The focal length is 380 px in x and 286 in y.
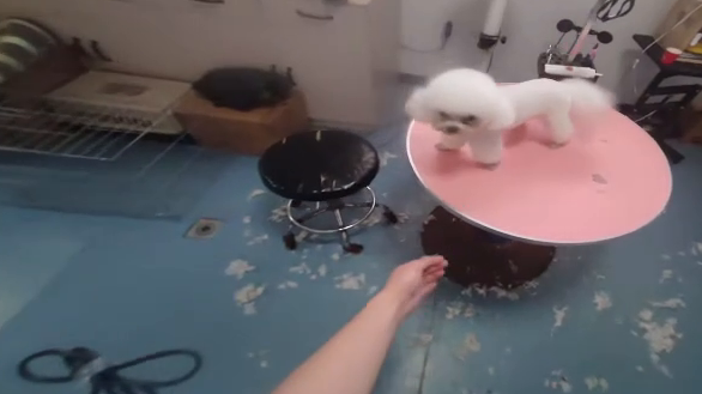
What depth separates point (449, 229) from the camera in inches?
64.52

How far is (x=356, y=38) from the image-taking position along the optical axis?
1.465 meters

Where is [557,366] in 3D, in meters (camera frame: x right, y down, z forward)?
(0.679, 0.766, 1.279)

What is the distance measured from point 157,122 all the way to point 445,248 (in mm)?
1327

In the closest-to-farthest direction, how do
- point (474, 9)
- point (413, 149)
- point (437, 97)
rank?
1. point (437, 97)
2. point (413, 149)
3. point (474, 9)

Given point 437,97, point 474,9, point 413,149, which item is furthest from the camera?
point 474,9

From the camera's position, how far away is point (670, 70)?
116.3cm

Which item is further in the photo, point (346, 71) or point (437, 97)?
point (346, 71)

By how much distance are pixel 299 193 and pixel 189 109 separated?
0.909m

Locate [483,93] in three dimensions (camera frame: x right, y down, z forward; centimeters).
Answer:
(22.3, -24.3, 63.2)

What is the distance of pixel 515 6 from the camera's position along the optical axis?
57.32 inches

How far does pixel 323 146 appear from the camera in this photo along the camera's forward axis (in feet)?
4.423

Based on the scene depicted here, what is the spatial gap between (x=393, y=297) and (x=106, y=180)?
1698mm

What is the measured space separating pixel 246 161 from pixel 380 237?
30.66 inches

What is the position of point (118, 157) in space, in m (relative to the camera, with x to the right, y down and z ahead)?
(-0.856, -0.235, 1.897)

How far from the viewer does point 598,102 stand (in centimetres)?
80.6

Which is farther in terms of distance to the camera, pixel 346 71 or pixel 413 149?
pixel 346 71

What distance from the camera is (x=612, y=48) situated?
1538 mm

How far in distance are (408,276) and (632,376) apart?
1.238m

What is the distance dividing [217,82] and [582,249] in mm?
1797

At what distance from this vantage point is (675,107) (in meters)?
1.599

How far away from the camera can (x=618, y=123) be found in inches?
34.31

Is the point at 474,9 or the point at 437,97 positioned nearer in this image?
the point at 437,97
